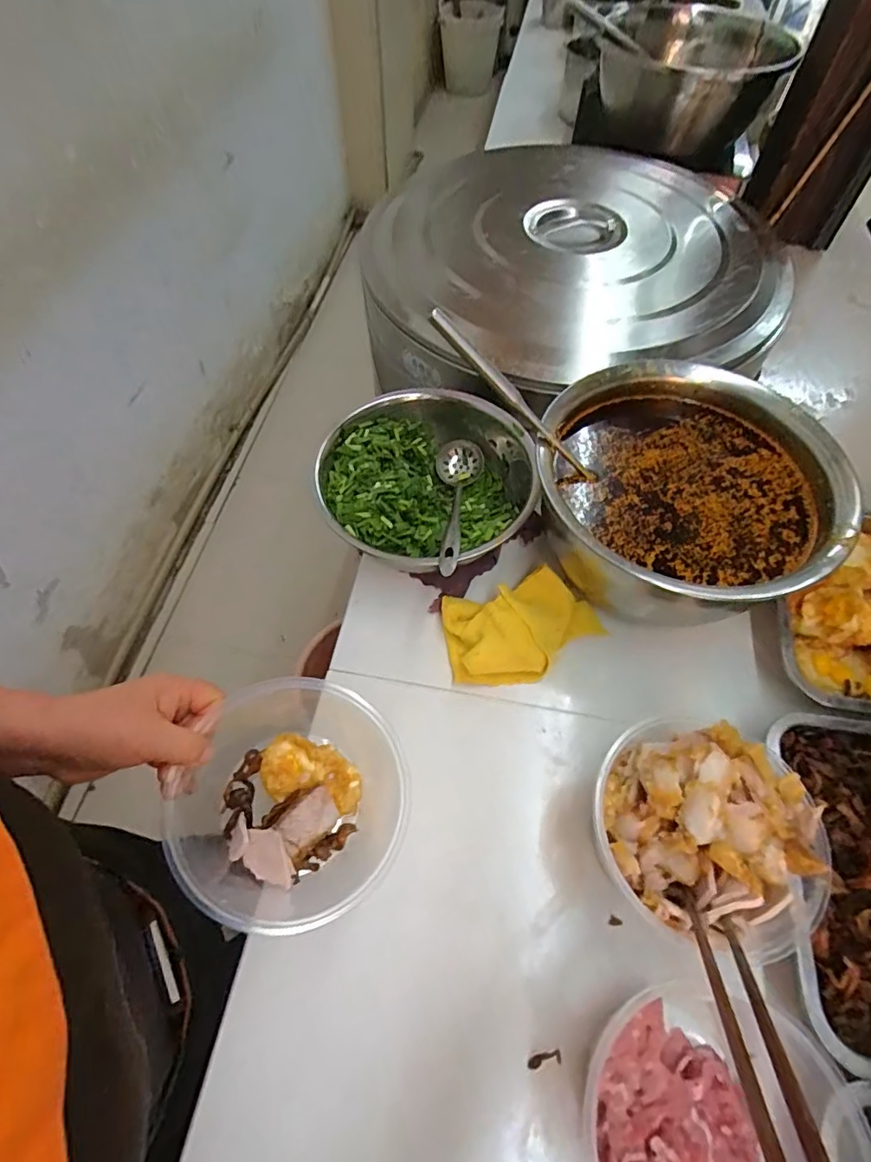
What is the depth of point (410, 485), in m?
0.59
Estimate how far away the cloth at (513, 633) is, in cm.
57.0
